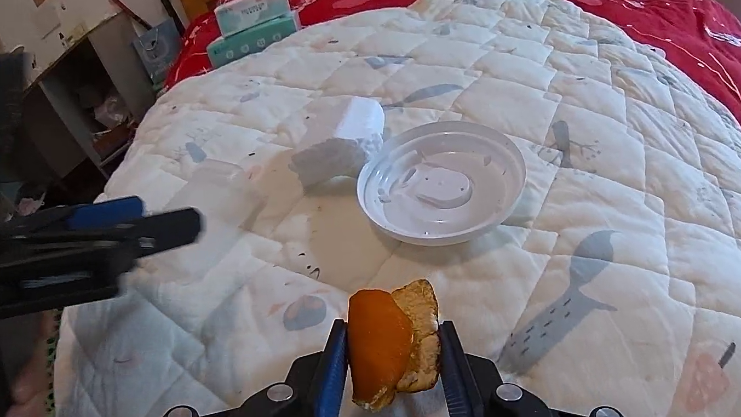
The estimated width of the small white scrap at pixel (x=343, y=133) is 5.6 cm.
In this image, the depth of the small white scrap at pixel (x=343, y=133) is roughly 18.6 cm.
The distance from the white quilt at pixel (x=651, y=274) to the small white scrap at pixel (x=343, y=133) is 18.0 cm.
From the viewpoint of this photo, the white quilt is 12.2 cm away.
